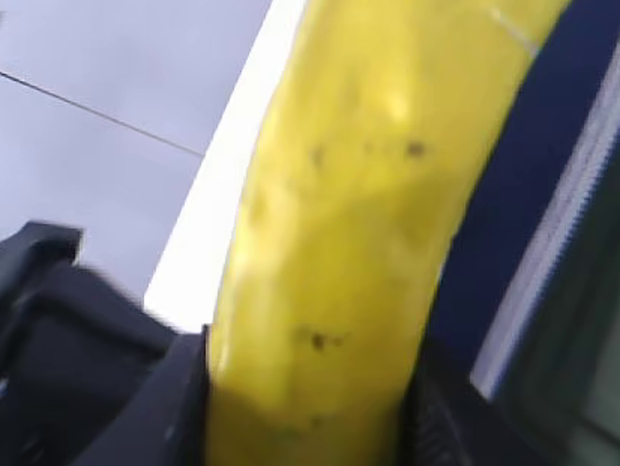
Quick sanity check: point (9,98) more than 40 centimeters out from the camera?
A: Yes
B: No
Answer: A: Yes
Find the distance between point (469,38) and the camera.
A: 8.1 centimeters
B: 4.6 centimeters
Answer: A: 8.1 centimeters
I'd like the distance from the camera to point (310,217).
A: 8.5 centimeters
B: 12.8 centimeters
Answer: A: 8.5 centimeters
How far from the camera would you say point (159,220) is?
A: 187.6 centimeters
B: 101.7 centimeters
C: 55.1 centimeters
D: 346.0 centimeters
Answer: B: 101.7 centimeters
Distance, point (62,105) to point (469,38)?
A: 89.3 centimeters
B: 43.3 centimeters
Answer: A: 89.3 centimeters
Please compare point (406,93) and point (62,105) and say which is nearer to the camera.
A: point (406,93)
B: point (62,105)
Answer: A: point (406,93)
please estimate depth for point (337,381)
A: 9.0 centimeters
B: 5.0 centimeters
Answer: A: 9.0 centimeters
how far between point (159,220) and point (310,217)
A: 150.5 centimeters
B: 95.5 centimeters
Answer: B: 95.5 centimeters
